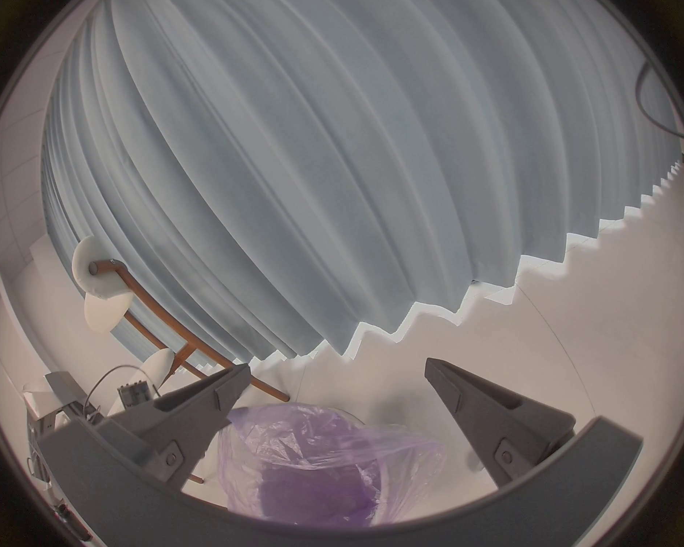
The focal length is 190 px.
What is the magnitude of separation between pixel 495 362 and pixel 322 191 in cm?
55.9

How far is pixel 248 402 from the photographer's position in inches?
26.09

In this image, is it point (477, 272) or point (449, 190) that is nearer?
point (449, 190)

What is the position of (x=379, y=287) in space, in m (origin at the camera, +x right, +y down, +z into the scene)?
(0.099, 0.038, 0.491)

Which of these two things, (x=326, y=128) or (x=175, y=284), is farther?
(x=175, y=284)

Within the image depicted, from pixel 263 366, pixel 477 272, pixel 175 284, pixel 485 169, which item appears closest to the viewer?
pixel 485 169

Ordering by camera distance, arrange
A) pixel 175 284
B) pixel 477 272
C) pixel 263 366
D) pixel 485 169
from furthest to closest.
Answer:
pixel 263 366 → pixel 175 284 → pixel 477 272 → pixel 485 169

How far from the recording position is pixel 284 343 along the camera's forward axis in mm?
670

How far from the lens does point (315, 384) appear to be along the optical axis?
0.589 metres

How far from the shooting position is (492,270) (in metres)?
0.445

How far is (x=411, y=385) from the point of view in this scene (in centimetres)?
42.6

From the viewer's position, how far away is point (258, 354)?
0.783 meters

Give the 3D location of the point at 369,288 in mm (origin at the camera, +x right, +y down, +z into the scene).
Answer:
(72, 39, 480)

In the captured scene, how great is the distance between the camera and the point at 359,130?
0.303 m

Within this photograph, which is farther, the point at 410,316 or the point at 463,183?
the point at 410,316

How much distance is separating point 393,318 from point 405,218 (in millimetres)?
298

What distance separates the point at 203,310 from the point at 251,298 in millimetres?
314

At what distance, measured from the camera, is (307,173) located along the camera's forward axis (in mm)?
349

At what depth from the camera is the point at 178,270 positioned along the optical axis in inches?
21.68

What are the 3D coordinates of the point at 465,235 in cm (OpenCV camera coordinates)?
(32.3, -10.0, 43.3)

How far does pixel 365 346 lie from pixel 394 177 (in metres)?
0.512

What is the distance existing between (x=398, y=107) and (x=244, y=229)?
1.375 ft

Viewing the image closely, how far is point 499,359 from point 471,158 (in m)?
0.450
